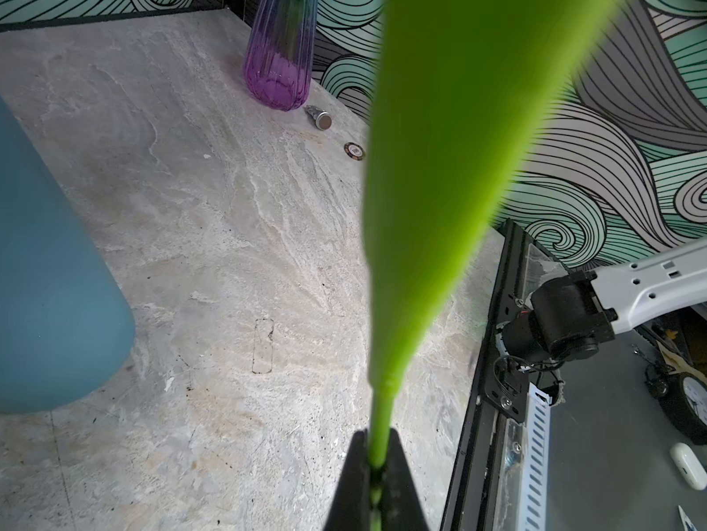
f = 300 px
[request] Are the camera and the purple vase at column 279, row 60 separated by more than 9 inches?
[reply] Yes.
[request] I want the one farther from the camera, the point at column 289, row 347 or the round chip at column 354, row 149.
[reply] The round chip at column 354, row 149.
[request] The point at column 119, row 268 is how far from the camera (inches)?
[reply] About 12.1 inches.
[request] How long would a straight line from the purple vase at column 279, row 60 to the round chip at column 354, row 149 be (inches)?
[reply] About 6.7 inches.
